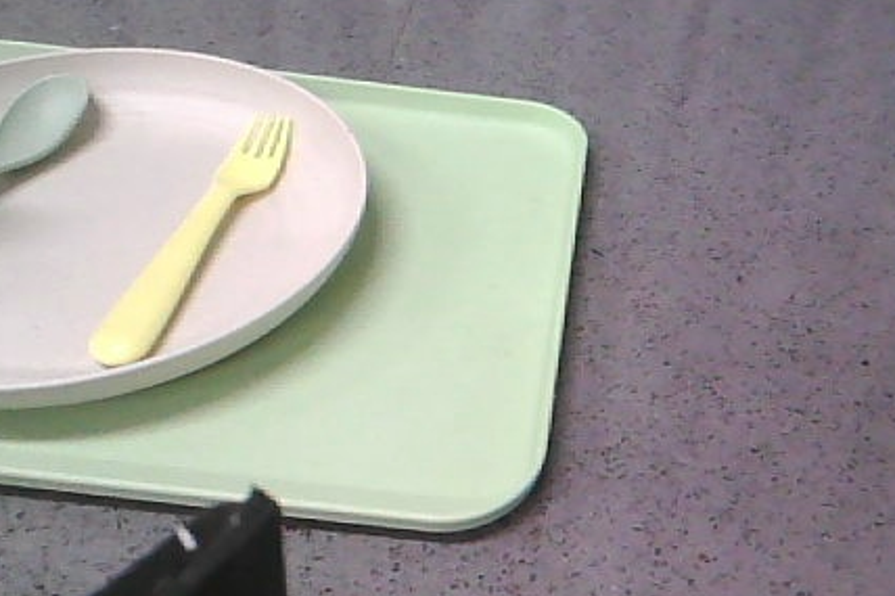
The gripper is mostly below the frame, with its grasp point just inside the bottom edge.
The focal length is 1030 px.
To center on the light-green tray at [394, 406], the arm must translate left.
The distance between the lens and the light-green tray at [394, 406] is 377 mm.
